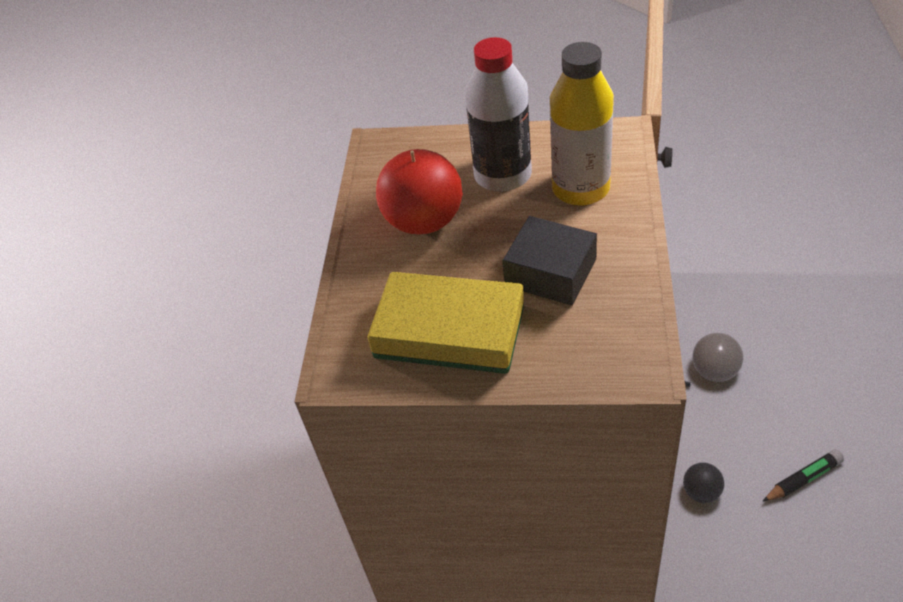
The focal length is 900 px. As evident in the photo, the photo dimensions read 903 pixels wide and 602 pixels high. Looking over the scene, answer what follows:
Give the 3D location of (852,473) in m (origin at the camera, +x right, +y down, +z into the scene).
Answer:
(0.502, 0.216, 1.131)

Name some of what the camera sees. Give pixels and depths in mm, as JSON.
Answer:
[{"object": "block", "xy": [550, 259], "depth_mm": 686}, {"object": "ball", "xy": [717, 357], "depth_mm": 1195}]

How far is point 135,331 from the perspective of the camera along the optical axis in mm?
1416

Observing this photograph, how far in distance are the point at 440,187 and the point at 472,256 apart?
0.06 meters

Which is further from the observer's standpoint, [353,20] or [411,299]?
[353,20]

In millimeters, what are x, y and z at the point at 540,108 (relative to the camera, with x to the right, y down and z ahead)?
(165, -356, 1675)

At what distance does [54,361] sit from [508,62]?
989 mm

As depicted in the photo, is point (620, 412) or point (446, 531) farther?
point (446, 531)

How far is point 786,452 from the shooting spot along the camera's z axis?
1.16 meters

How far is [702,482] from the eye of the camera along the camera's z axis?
1.09 meters

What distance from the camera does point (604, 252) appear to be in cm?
72.8

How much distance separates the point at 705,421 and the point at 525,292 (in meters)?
0.59

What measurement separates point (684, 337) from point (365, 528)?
0.66 metres

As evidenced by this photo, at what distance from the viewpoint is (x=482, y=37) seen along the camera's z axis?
184.9cm

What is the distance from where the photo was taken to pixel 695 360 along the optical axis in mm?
1221

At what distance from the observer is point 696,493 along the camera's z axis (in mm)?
1099

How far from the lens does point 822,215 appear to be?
142.4cm

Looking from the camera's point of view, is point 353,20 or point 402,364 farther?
point 353,20
